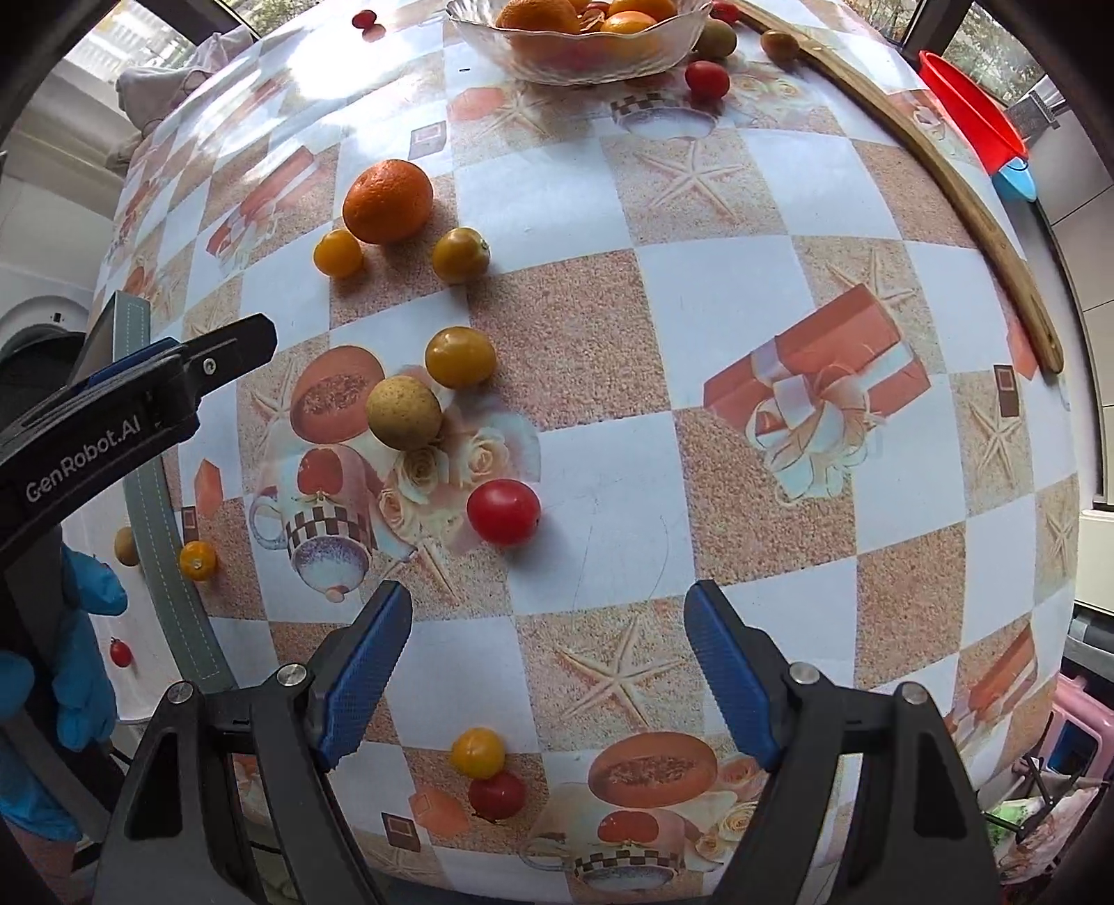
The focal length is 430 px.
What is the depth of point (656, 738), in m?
0.141
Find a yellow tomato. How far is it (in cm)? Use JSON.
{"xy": [477, 752], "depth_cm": 13.6}
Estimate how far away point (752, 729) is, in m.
0.064
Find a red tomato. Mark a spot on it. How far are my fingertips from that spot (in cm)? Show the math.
Where the fingertips would meet: at (550, 593), depth ≈ 12.9 cm
Red tomato: at (505, 510), depth ≈ 13.2 cm
Forward = object depth − fingertip depth = 13.2 − 12.9 = 0.3 cm
Right of the fingertips ≈ -1.4 cm
Down from the fingertips ≈ -2.6 cm
Total distance = √(forward² + right² + down²) = √(0.3² + (-1.4)² + (-2.6)²) = 3.0 cm
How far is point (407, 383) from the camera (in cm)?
13.7
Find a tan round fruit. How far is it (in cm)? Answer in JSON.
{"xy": [404, 410], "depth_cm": 13.3}
